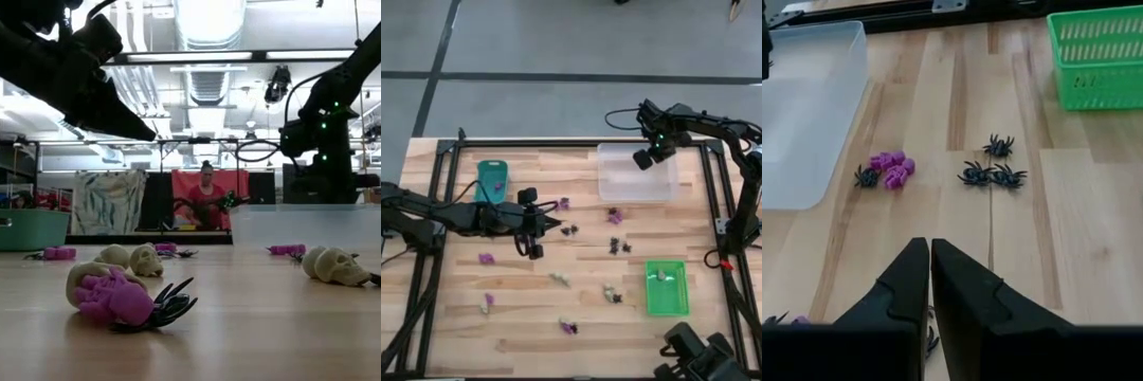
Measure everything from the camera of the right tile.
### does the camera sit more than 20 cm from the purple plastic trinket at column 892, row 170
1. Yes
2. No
1. Yes

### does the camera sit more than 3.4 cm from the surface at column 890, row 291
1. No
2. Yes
2. Yes

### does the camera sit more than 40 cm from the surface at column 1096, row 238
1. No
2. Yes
1. No

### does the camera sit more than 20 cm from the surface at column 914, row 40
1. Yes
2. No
1. Yes

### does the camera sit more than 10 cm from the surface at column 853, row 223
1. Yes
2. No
1. Yes

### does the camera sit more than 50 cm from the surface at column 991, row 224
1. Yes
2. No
2. No

